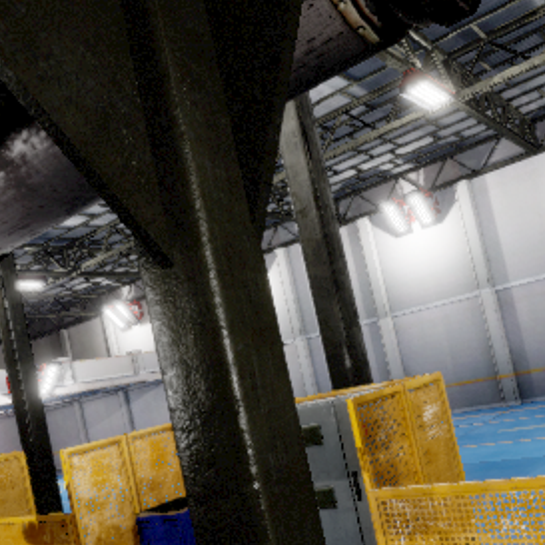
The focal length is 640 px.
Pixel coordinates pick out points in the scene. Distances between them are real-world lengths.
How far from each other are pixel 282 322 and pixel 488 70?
13698 mm

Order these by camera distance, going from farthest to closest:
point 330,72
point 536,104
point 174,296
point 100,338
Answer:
point 100,338 → point 536,104 → point 330,72 → point 174,296

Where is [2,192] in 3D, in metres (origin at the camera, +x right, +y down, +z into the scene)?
(-0.87, -0.24, 2.10)

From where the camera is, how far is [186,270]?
4.00 feet

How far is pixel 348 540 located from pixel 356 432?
2.05 m

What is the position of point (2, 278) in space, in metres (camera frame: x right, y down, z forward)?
(-5.53, 0.21, 13.09)

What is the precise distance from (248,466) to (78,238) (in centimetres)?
2368

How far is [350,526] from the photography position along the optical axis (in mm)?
6443

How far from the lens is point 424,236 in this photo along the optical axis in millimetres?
23995

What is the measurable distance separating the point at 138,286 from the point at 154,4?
32256 millimetres

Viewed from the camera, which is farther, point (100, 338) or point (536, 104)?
point (100, 338)

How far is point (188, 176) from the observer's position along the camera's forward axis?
1.23 m

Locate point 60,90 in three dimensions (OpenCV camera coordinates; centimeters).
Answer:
(-36, -30, 113)

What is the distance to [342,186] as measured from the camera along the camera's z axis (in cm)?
2484

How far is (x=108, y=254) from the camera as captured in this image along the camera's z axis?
74.6 ft

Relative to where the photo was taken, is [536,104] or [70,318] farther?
[70,318]

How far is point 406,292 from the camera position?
24326mm

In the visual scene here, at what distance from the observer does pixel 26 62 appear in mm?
1093

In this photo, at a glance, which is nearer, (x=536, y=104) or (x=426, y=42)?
(x=426, y=42)

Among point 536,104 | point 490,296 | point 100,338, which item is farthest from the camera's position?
point 100,338

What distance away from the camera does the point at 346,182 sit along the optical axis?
24.4 metres

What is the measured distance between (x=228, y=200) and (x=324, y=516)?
239 inches

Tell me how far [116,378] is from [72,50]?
28.8 metres
